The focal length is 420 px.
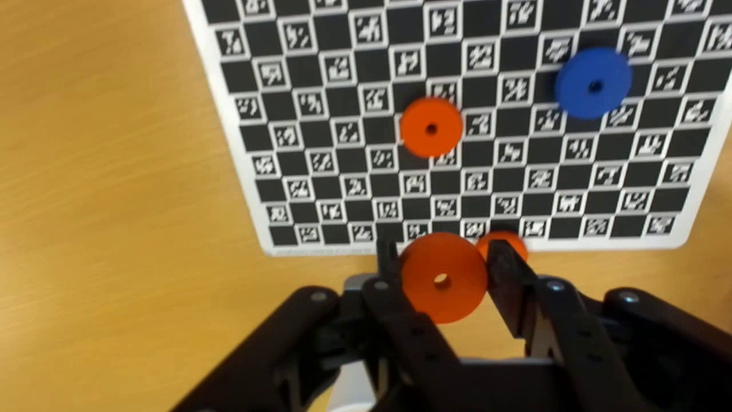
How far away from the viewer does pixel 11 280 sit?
0.384 m

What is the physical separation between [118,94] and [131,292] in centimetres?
18.2

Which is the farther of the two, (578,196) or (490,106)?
(578,196)

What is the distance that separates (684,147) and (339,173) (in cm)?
20.9

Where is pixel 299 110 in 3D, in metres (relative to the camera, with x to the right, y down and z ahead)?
(-0.042, -0.060, 0.258)

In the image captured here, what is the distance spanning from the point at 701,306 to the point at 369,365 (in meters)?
0.319

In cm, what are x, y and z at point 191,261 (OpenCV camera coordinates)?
(-14.6, 4.4, 34.8)

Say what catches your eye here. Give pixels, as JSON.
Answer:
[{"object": "blue ring", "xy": [595, 69]}, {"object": "orange ring", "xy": [449, 302]}]

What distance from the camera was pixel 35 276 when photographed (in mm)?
377

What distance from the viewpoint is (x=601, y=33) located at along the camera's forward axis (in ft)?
0.715

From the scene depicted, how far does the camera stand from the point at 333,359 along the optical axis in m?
0.117

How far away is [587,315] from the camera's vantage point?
10.3 centimetres

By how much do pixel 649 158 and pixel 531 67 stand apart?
96 mm

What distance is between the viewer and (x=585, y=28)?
0.217 metres

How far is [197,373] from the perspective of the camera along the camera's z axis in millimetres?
422

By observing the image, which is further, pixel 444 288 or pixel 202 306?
pixel 202 306

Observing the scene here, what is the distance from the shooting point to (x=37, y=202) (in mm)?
335

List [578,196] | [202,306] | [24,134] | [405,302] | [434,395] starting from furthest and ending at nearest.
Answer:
1. [202,306]
2. [24,134]
3. [578,196]
4. [405,302]
5. [434,395]
